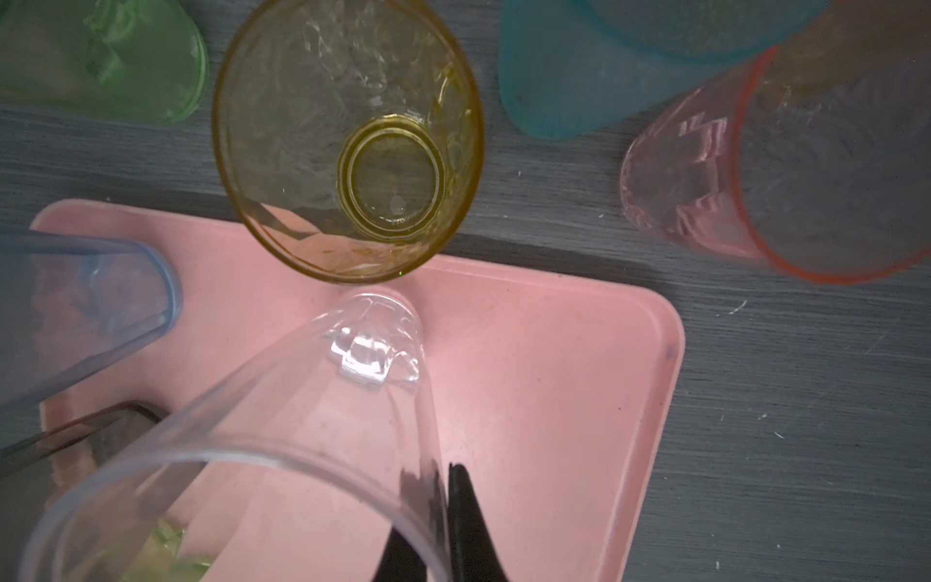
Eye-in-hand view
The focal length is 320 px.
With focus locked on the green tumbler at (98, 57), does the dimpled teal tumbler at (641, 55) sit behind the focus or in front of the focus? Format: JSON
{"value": "in front of the focus"}
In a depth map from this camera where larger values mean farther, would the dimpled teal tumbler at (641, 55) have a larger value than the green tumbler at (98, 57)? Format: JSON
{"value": "no"}
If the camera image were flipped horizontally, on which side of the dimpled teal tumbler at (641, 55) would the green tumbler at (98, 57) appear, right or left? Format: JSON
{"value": "right"}
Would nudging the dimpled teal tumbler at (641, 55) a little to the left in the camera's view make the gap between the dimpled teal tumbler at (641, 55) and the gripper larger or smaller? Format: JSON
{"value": "smaller"}
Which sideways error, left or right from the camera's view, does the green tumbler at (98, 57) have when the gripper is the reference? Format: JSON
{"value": "left"}
